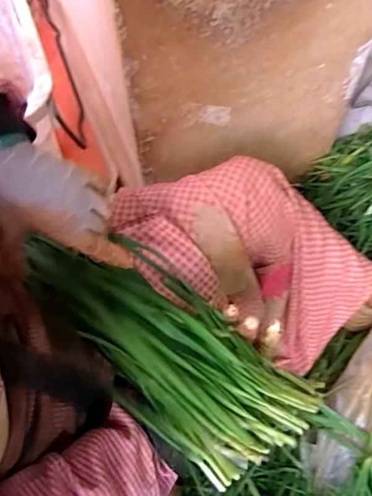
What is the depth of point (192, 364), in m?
0.387
